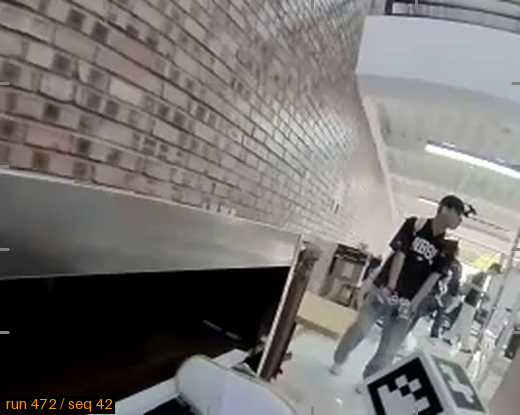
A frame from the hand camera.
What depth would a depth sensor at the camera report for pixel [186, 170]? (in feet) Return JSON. {"estimate_ft": 3.4}
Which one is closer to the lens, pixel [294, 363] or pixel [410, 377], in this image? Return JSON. {"estimate": "pixel [410, 377]"}
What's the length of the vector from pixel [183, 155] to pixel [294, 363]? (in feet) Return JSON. {"estimate_ft": 7.0}
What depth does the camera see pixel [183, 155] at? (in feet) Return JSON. {"estimate_ft": 3.3}
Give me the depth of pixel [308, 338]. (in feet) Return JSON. {"estimate_ft": 10.1}
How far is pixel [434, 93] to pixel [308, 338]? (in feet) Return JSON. {"estimate_ft": 8.7}
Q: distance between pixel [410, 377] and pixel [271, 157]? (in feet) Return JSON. {"estimate_ft": 4.6}
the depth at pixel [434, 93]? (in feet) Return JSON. {"estimate_ft": 7.6}
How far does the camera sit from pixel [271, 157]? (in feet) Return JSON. {"estimate_ft": 5.1}
